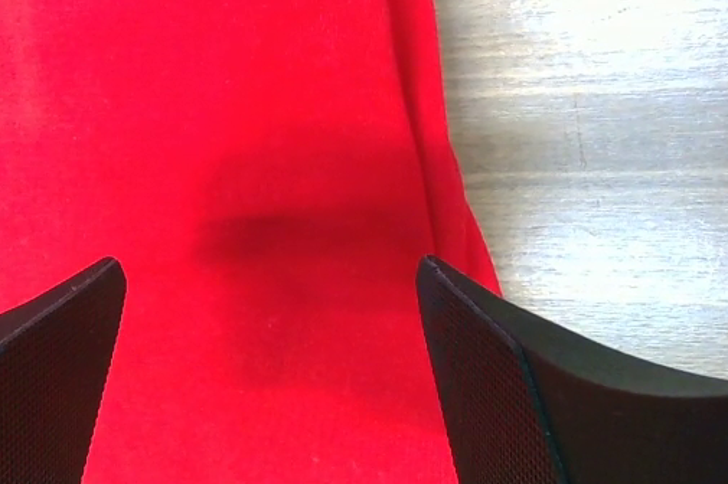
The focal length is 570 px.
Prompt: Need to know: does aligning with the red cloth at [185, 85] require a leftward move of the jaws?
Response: Yep.

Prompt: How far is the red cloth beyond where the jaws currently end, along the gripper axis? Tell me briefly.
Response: Approximately 60 mm.

